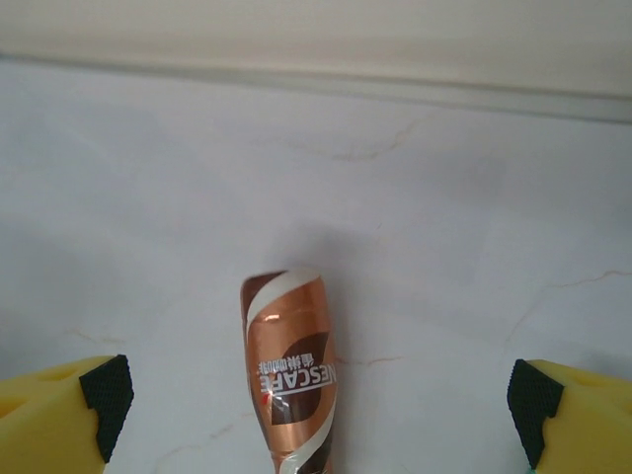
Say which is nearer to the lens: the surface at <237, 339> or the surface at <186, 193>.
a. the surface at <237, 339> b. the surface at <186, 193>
a

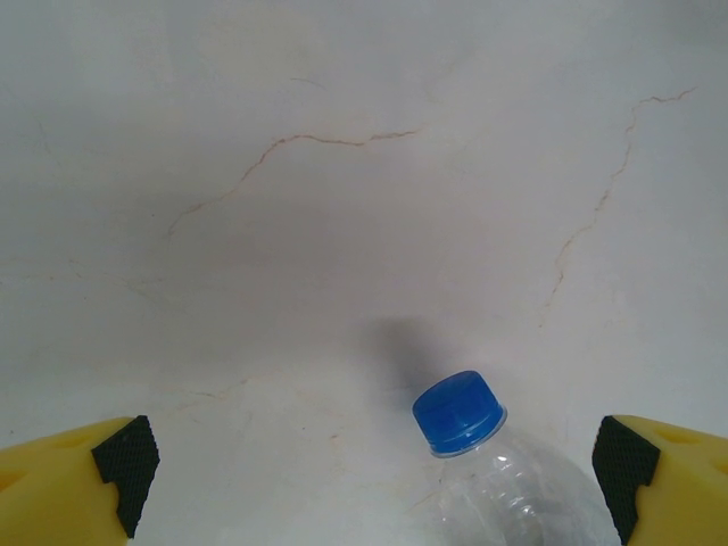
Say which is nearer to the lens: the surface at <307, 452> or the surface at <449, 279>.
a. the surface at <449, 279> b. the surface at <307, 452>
b

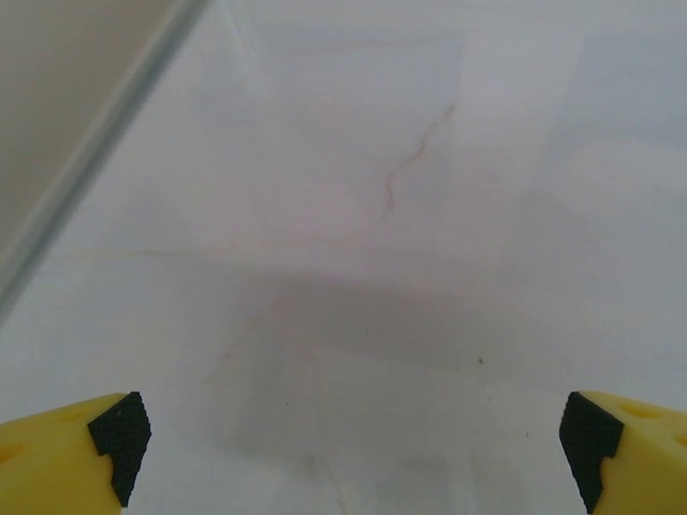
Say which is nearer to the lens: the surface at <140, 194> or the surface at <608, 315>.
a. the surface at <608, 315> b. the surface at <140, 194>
a

